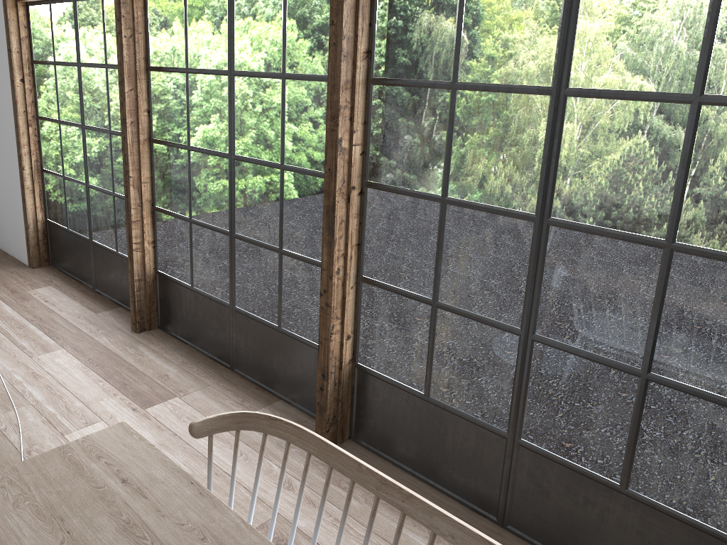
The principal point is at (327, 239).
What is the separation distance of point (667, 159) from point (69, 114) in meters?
4.13

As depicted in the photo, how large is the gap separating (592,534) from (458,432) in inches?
23.4

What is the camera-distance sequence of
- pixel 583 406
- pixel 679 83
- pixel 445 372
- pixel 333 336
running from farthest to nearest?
pixel 333 336, pixel 445 372, pixel 583 406, pixel 679 83

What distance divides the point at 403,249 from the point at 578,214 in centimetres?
76

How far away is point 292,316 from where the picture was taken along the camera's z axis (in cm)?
322

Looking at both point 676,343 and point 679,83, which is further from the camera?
point 676,343

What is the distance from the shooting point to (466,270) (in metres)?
2.43

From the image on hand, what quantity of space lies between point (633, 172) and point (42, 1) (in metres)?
4.40

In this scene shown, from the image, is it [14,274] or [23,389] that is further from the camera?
[14,274]

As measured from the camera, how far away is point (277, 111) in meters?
3.04

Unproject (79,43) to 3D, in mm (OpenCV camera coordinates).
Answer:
(-1727, -1360, 4369)

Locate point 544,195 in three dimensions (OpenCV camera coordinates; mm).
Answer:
(742, -149, 2148)

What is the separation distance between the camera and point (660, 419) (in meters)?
2.00

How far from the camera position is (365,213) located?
274 cm

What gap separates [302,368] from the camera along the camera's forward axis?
3234 millimetres

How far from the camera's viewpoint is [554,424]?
2.27 metres

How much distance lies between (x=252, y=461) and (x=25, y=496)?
1.49m

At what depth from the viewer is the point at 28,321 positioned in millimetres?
4300

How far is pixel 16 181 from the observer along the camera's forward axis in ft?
17.3

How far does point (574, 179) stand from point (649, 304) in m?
0.46

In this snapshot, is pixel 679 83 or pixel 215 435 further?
pixel 215 435

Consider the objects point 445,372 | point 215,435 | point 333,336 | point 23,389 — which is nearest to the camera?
point 445,372

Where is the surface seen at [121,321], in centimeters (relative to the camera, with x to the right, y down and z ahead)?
(-143, 57, 435)
